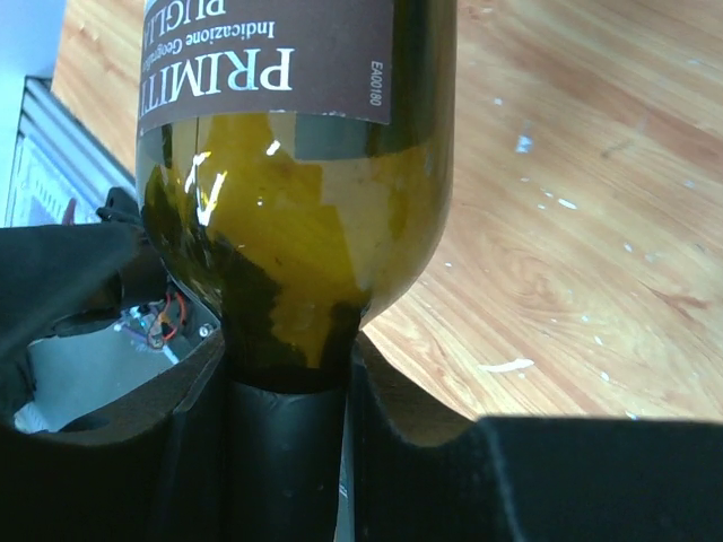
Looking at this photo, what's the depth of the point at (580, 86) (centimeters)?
Estimated at 26.8 cm.

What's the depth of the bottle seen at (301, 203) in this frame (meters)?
It's about 0.089 m away.

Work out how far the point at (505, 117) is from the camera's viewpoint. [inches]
Maybe 11.4 in.

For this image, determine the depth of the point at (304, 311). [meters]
Roughly 0.099 m from the viewpoint.

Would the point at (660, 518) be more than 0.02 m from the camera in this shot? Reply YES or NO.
YES

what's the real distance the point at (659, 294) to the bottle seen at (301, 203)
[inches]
9.7 in

